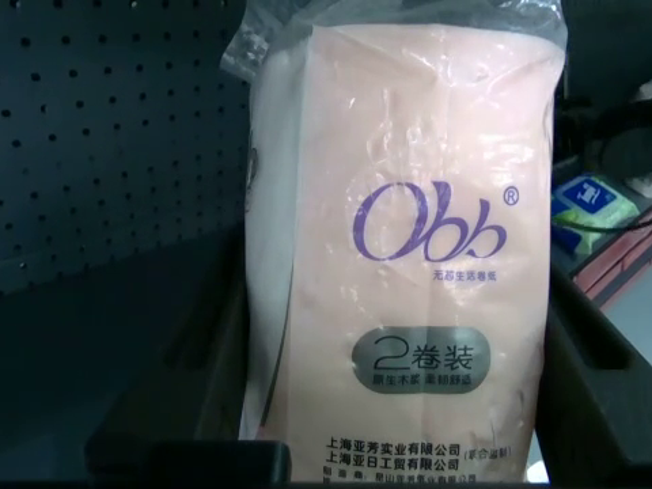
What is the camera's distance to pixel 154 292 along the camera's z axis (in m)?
0.47

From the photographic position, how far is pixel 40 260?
43.3 centimetres

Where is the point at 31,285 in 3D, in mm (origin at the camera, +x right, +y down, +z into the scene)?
(-286, 40, 439)

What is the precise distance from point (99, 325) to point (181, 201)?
0.15 meters

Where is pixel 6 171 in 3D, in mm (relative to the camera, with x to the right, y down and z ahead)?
(-267, -61, 378)

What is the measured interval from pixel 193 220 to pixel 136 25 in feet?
0.70

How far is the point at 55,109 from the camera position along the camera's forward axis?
1.229 ft

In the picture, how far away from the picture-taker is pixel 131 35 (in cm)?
37.6

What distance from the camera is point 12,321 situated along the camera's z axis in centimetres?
41.0

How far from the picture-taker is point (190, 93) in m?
0.43

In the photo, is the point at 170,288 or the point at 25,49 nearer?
the point at 25,49

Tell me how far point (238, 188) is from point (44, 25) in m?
0.24

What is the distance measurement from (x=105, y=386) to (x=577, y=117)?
20.43 inches

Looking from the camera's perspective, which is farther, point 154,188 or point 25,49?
point 154,188

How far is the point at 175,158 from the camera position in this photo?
46.5 centimetres

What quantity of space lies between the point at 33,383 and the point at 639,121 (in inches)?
23.59

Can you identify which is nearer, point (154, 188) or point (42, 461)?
point (42, 461)

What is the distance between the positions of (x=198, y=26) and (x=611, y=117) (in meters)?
0.41

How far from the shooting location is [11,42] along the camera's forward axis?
0.33 m

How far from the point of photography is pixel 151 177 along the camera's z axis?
46.0cm

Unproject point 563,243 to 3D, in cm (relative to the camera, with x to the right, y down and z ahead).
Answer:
(36.1, -0.1, 65.9)
